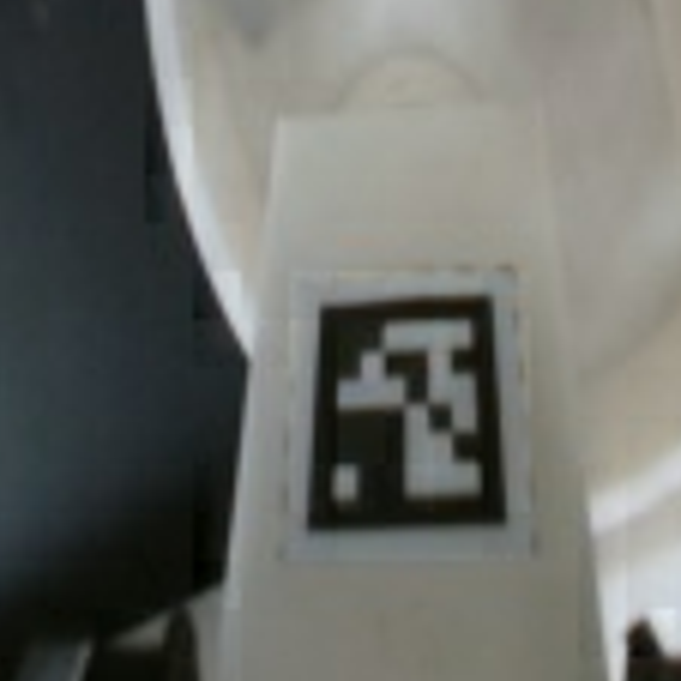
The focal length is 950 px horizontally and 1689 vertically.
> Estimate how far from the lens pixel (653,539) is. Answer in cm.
14.6 centimeters
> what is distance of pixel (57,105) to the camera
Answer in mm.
160 millimeters
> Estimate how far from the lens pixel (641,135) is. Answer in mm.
153 millimeters
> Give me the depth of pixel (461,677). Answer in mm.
74 millimeters
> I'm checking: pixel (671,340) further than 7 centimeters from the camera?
Yes
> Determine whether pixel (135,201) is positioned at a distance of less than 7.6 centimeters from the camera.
No
